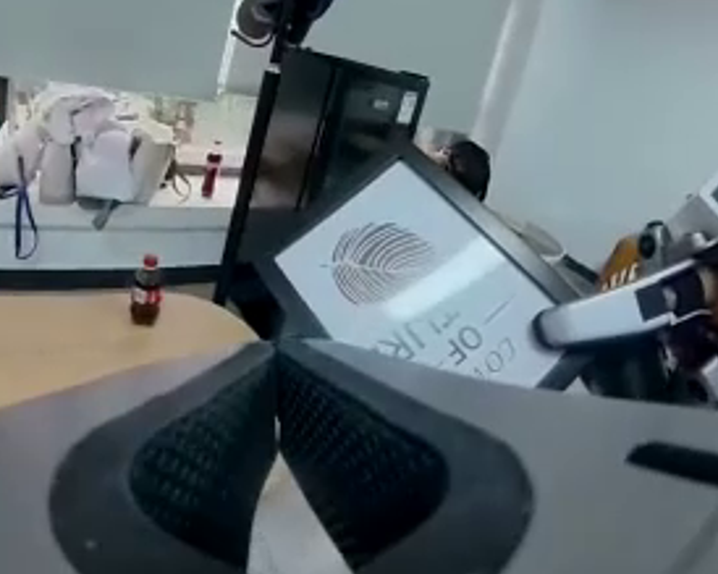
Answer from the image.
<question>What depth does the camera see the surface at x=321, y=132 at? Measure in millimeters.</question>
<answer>It's 1062 millimeters away.</answer>
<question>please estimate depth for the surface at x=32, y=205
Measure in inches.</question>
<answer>39.2 inches, roughly.</answer>
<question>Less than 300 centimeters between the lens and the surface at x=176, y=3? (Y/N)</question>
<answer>Y</answer>
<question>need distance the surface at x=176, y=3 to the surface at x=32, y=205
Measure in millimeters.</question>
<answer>Roughly 872 millimeters.</answer>
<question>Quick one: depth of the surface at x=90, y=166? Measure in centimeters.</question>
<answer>Around 101.2 centimeters.</answer>
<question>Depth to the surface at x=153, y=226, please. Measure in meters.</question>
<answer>Somewhere near 1.315 meters.</answer>
